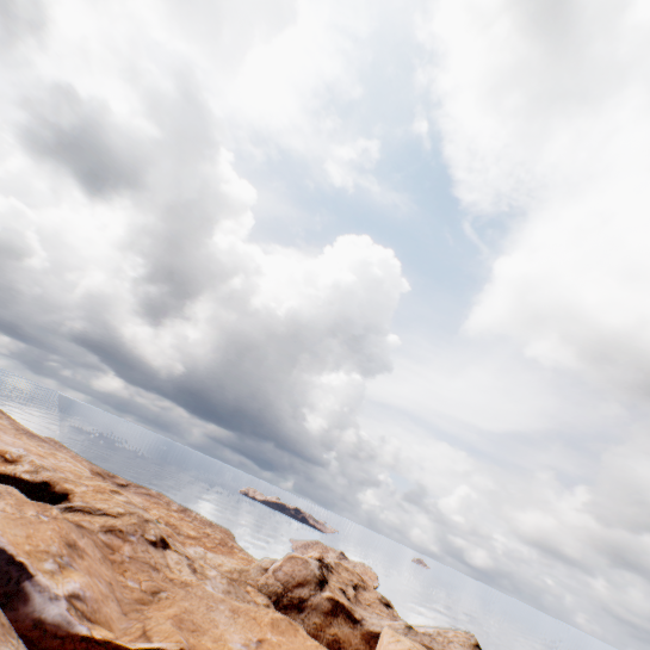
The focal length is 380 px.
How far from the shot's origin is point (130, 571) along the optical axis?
79.5 ft

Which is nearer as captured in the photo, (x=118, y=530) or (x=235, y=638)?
(x=235, y=638)

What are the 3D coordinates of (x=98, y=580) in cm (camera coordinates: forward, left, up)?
(1972, 1217, -1383)

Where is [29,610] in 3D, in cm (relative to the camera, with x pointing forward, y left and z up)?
(1493, 1208, -1173)

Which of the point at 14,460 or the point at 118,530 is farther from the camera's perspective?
the point at 14,460

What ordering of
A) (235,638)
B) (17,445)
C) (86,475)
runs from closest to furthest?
(235,638) < (17,445) < (86,475)

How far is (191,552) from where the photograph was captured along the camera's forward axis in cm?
4160

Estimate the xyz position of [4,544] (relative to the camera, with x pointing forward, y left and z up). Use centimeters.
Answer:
(1606, 1393, -963)

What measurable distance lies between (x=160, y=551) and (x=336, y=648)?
65.1ft

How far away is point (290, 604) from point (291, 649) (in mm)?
16826

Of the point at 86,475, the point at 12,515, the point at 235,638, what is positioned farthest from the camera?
the point at 86,475

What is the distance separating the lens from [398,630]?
35.9 meters

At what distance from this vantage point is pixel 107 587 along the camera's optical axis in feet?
66.4

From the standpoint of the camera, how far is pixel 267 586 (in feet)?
131

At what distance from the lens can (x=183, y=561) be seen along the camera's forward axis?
3001 cm

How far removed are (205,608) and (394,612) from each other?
3953 cm

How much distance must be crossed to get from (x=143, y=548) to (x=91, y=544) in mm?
5897

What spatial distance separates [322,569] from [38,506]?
3222cm

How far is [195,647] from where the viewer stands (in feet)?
60.0

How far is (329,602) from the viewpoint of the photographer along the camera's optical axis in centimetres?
3742

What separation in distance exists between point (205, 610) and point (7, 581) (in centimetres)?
1355

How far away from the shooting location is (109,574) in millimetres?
21785
